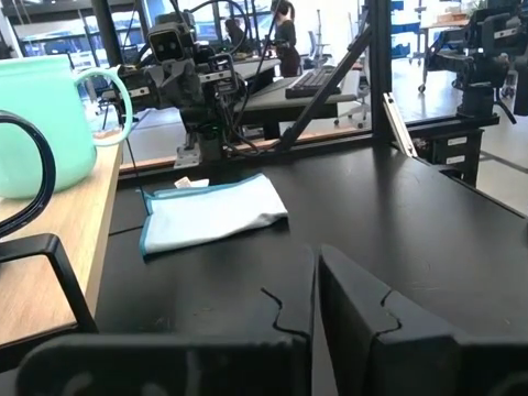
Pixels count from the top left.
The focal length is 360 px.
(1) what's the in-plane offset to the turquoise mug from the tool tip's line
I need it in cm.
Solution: left 17.6, up 4.8
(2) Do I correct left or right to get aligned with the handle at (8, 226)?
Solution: left
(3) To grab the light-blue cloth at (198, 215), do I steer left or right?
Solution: left
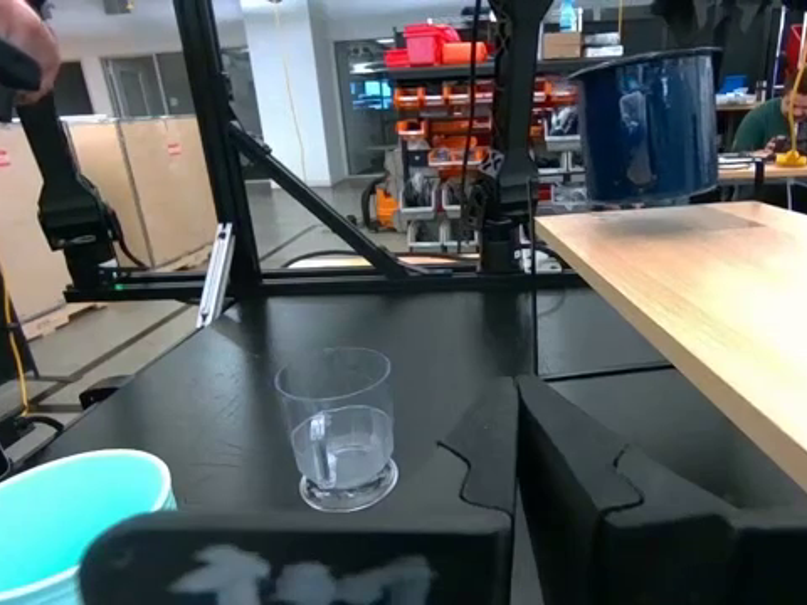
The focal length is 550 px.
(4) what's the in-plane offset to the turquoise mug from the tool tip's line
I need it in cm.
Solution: left 20.6, down 12.3
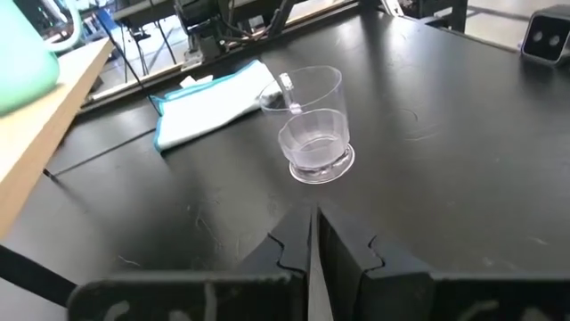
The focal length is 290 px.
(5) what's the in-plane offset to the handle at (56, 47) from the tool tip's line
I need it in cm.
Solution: left 19.3, up 6.5
